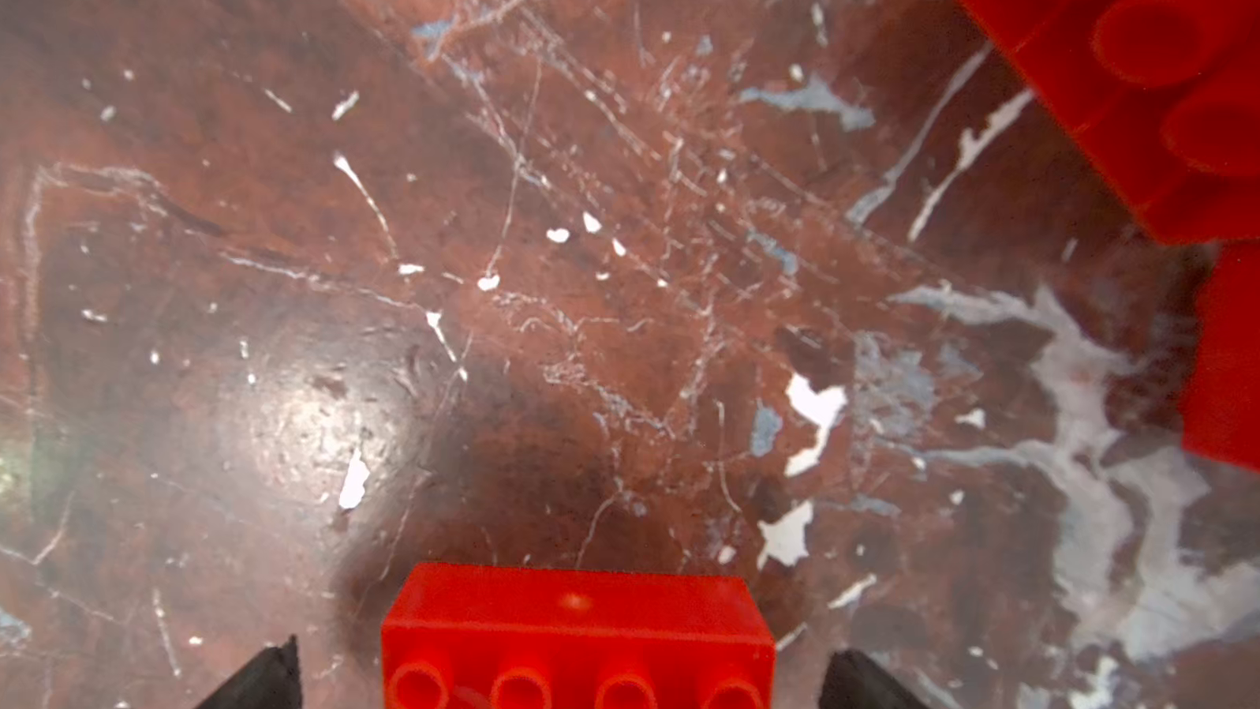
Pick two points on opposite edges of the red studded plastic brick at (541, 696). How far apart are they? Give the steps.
Physical span ≈ 5.9 cm
Endpoints: (384, 688), (769, 708)
Span in the image = √((769 − 384)² + (708 − 688)²) = 386 px
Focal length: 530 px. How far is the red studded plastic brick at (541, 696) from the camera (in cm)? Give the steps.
Depth = focal length × physical span / span in the image = 530 × 5.9 / 386 = 8.1 cm
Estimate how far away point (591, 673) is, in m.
0.086
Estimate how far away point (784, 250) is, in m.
0.093
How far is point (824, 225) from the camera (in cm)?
9.2
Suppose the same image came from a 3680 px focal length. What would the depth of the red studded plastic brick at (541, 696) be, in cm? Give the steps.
Depth = focal length × physical span / span in the image = 3680 × 5.9 / 386 = 56.2 cm
